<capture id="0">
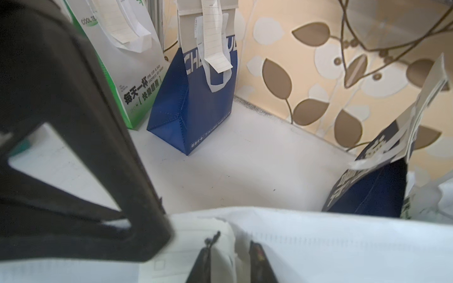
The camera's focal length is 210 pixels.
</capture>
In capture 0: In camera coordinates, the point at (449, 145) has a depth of 46 cm.
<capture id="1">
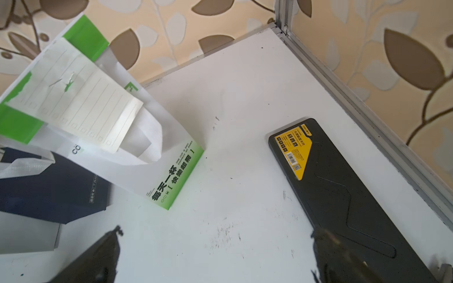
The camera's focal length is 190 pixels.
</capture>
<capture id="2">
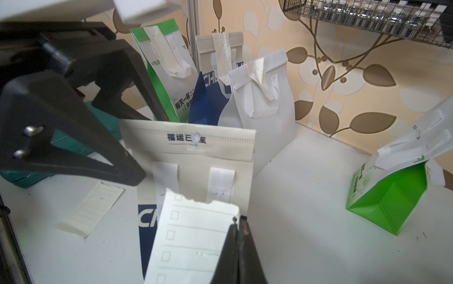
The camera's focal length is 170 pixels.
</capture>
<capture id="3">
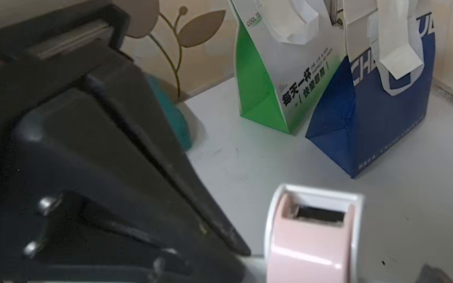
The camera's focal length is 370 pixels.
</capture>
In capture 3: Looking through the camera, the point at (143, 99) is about 15 cm away.
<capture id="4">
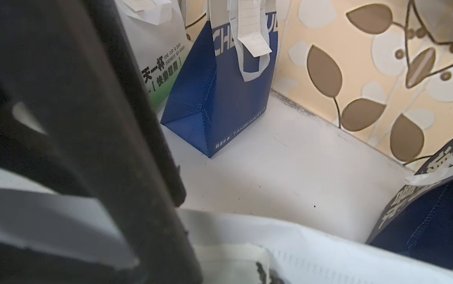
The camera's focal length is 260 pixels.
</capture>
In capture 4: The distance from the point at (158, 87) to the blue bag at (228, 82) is 15 cm.
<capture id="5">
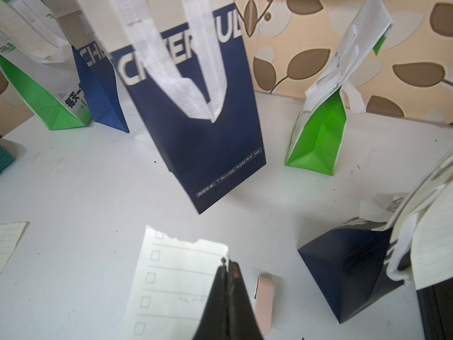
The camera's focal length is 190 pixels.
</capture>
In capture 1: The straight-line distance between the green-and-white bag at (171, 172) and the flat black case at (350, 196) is 27 cm.
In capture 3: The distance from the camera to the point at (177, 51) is 72 cm.
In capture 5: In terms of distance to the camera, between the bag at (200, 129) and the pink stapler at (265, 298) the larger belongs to the pink stapler.
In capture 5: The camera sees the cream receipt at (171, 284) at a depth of 12 cm.
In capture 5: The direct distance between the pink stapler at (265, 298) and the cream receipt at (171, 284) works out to 23 cm.
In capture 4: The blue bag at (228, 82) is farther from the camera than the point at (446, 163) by 12 cm.
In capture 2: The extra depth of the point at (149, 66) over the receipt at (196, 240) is 37 cm.
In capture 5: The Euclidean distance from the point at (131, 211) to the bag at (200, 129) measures 25 cm.
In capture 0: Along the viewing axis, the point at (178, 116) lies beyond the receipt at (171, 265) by 30 cm.
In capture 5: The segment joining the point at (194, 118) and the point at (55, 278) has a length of 34 cm.
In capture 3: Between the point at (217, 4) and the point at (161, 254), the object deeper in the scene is the point at (217, 4).
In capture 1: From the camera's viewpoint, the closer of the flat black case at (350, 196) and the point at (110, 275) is the point at (110, 275).
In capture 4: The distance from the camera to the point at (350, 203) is 42 cm.
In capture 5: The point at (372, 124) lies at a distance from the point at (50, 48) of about 82 cm.
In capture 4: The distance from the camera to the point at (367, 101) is 53 cm.
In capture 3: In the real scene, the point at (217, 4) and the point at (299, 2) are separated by 20 cm, point to point.
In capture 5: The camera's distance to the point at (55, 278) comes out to 32 cm.
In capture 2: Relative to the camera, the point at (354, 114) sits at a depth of 53 cm.
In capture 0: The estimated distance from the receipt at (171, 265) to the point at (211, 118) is 38 cm.
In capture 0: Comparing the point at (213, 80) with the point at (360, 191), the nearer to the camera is the point at (360, 191).
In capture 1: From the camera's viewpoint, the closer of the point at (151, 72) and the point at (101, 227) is the point at (101, 227).
